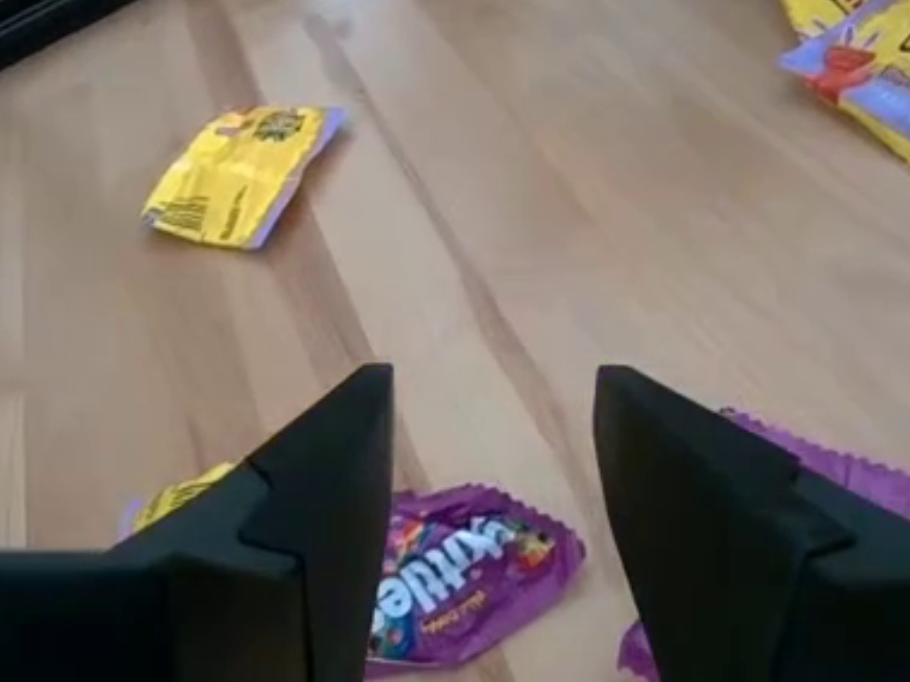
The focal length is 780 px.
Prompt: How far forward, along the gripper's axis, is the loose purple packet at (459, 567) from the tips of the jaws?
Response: 0.071 m along the approach axis.

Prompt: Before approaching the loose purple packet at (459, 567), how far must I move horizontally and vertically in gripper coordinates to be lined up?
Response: Move 0.001 m left and 0.097 m down.

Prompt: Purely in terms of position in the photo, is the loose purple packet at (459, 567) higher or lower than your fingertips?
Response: In the photo, the loose purple packet at (459, 567) appears lower than the fingertips.

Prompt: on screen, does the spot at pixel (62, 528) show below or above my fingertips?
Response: The spot at pixel (62, 528) appears below the fingertips in the camera image.

